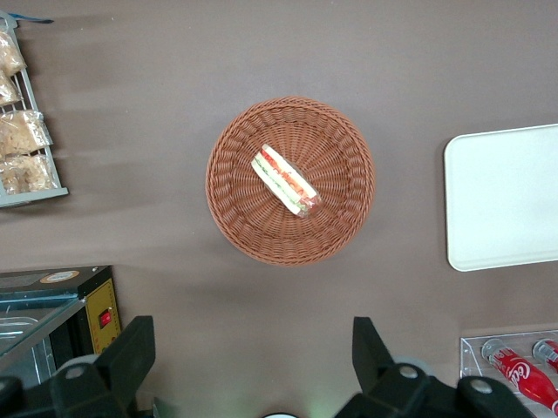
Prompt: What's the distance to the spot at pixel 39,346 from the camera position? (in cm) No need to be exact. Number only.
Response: 57

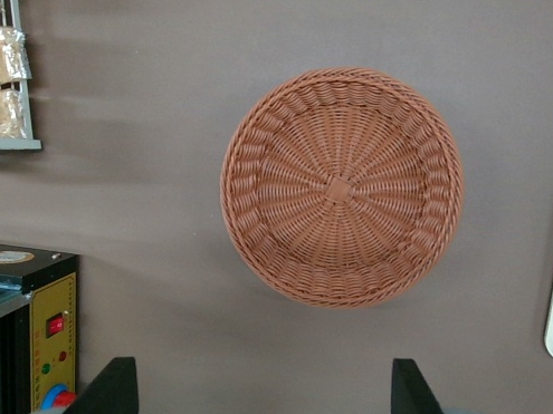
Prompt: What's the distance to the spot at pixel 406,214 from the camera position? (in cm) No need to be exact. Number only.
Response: 56

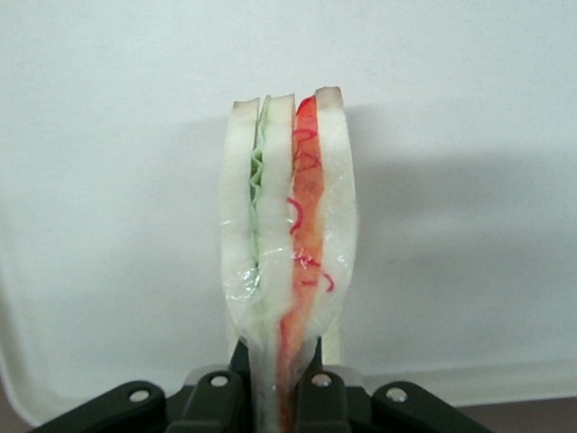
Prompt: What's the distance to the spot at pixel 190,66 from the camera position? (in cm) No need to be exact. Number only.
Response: 24

